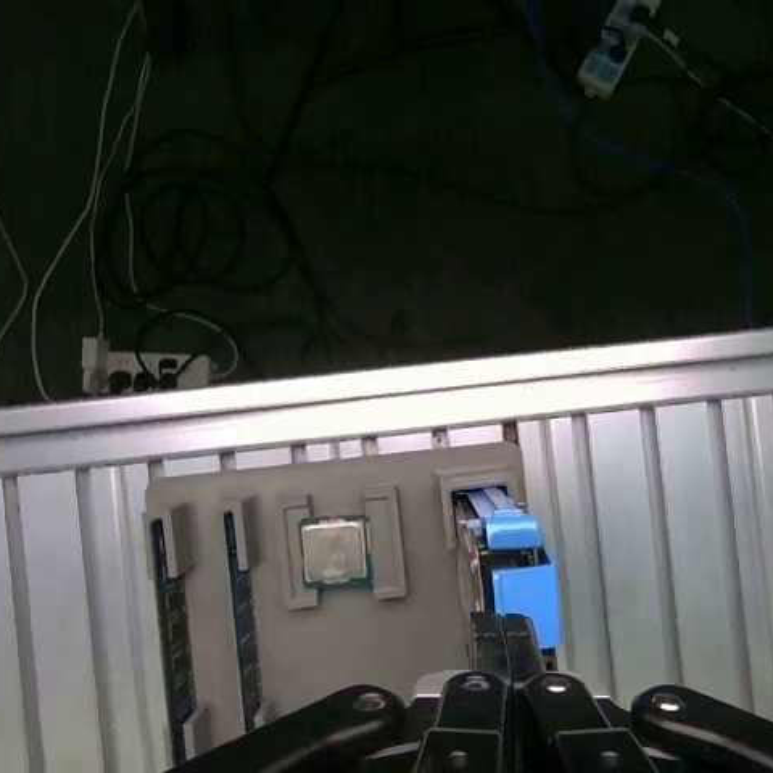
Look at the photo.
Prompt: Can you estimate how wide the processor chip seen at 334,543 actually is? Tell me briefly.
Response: The processor chip seen at 334,543 measures 3.4 cm across.

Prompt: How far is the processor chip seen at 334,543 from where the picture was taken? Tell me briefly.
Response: The depth of the processor chip seen at 334,543 is 33.6 cm.

